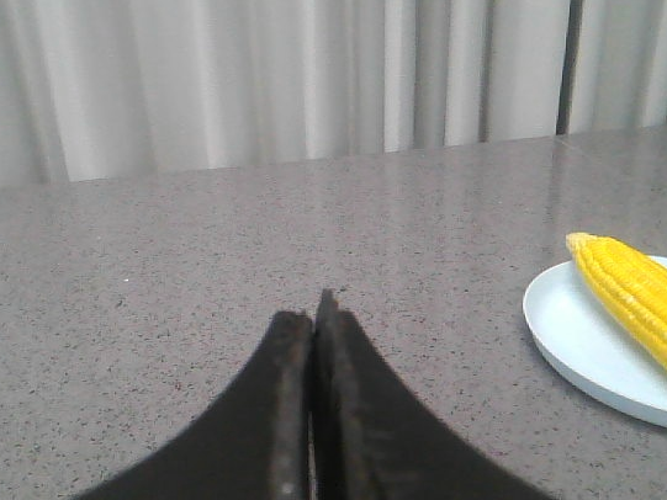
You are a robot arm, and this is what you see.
What is the true 3D distance from point x=614, y=170 to point x=585, y=56 in centimeters? -> 19.7 centimeters
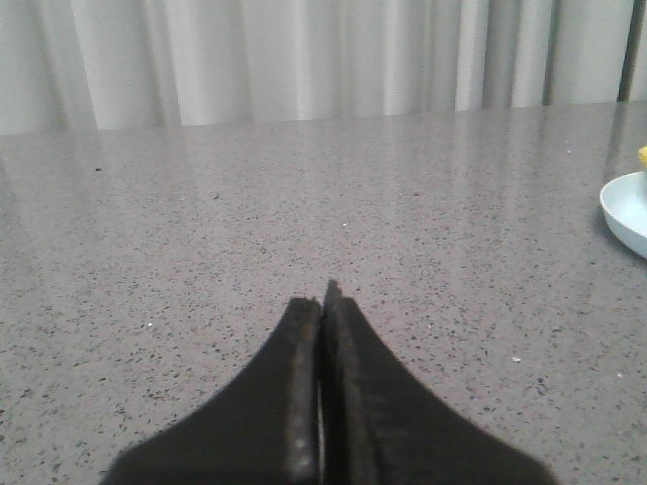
What is the true 3D distance from point x=369, y=392 to point x=141, y=274 in centimeters? -> 28.5 centimeters
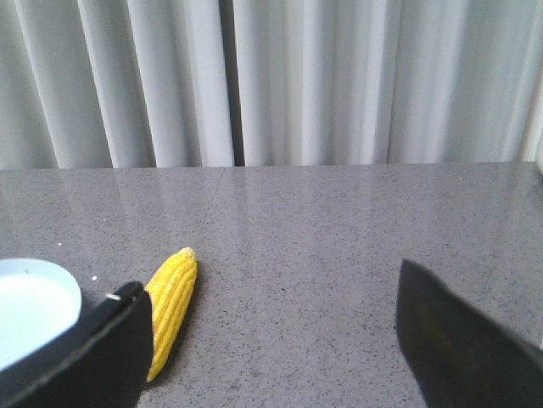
What is the true 3D distance from point x=106, y=74 to point x=147, y=79 in centimeters? -> 7.2 centimeters
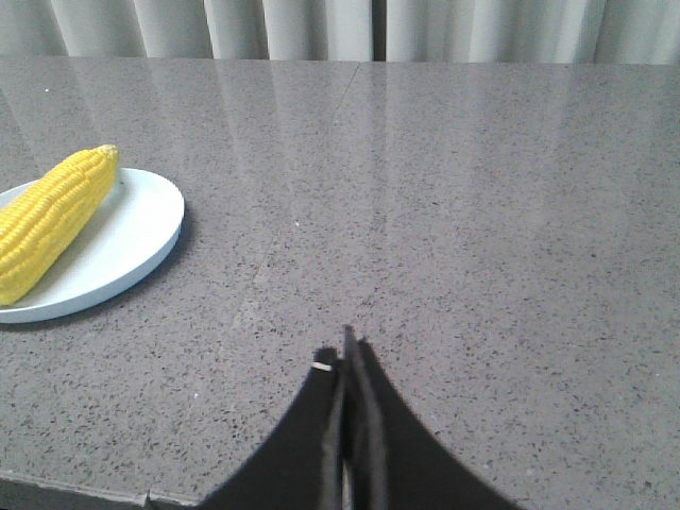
What is the true 3D distance from point x=373, y=34 to point x=354, y=255 in centimeters? -> 46.5 centimeters
